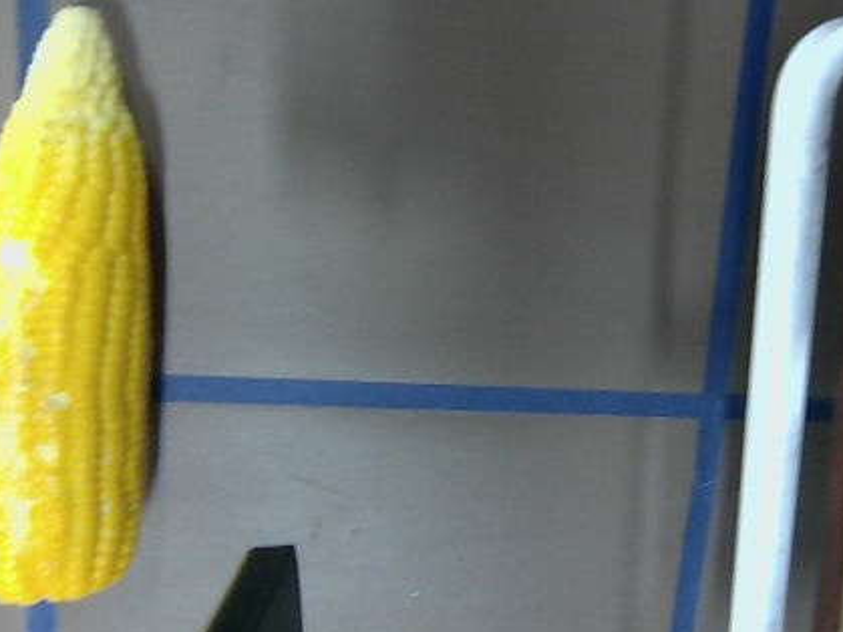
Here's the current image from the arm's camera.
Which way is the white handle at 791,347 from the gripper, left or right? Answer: right
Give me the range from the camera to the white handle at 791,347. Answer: approx. 19 cm
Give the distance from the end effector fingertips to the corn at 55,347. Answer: approx. 19 cm
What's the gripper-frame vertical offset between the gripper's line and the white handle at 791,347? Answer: up by 3 cm
